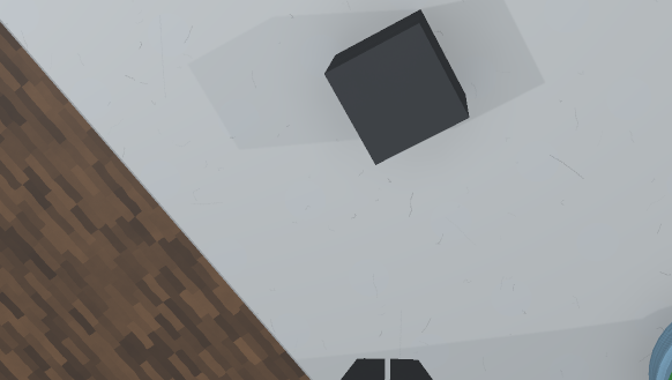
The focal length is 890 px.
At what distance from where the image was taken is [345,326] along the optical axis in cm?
51.2

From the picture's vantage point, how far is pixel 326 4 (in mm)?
454

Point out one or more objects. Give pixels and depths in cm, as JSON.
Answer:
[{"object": "block", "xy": [397, 88], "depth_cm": 41.3}]

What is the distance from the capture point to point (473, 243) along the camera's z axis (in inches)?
19.20

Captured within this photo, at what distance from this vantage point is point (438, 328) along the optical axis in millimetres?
507

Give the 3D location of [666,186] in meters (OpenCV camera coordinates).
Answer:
(0.176, -0.002, 0.466)

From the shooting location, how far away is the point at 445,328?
50.6cm

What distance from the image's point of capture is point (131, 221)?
125.3cm

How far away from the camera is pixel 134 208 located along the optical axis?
1247 millimetres

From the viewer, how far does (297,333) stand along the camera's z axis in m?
0.52

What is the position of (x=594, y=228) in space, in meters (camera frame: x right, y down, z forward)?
(0.140, 0.021, 0.478)
